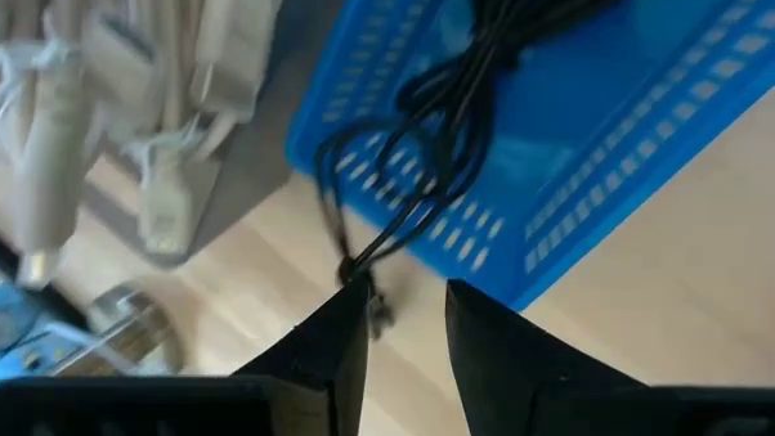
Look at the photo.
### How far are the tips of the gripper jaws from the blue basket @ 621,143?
10.4 centimetres

